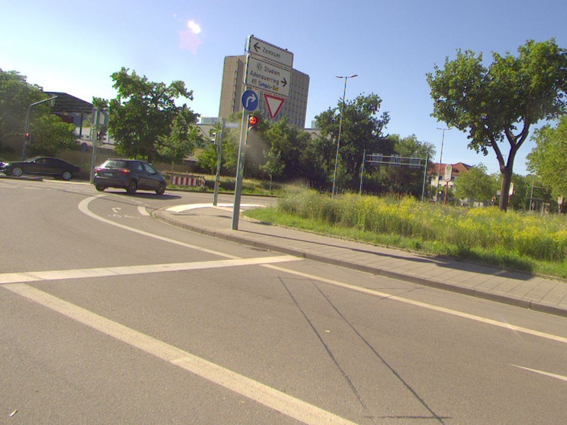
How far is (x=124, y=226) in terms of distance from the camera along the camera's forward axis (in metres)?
13.1

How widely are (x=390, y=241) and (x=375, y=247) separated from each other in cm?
60

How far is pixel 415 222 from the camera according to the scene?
46.8ft

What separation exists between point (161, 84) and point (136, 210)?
150 ft

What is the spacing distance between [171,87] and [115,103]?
6.86 meters

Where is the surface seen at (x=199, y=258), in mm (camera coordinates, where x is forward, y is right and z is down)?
(9448, -1569, 835)

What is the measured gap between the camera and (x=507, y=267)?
10810 millimetres

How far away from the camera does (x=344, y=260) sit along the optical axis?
1042 centimetres

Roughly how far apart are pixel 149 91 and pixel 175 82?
10.5ft

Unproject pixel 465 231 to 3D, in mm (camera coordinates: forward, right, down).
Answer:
(13452, 5406, 536)

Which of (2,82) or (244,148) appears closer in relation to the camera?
(2,82)

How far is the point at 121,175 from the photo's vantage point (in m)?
21.5

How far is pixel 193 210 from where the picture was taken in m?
18.8

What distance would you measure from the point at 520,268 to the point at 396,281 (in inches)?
145

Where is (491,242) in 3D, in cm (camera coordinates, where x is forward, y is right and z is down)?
(1271, 589, 83)

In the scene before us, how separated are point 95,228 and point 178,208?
6.97m

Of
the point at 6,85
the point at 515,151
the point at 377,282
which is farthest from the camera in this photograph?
the point at 6,85

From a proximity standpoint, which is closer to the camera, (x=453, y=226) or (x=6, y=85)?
(x=453, y=226)

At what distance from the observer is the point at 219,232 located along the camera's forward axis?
1316cm

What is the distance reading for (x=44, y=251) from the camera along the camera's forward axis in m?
8.46

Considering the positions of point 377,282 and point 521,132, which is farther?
point 521,132

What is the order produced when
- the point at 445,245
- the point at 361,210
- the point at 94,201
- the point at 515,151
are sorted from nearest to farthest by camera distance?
the point at 445,245
the point at 361,210
the point at 94,201
the point at 515,151

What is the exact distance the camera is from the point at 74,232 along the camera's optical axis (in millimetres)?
11029
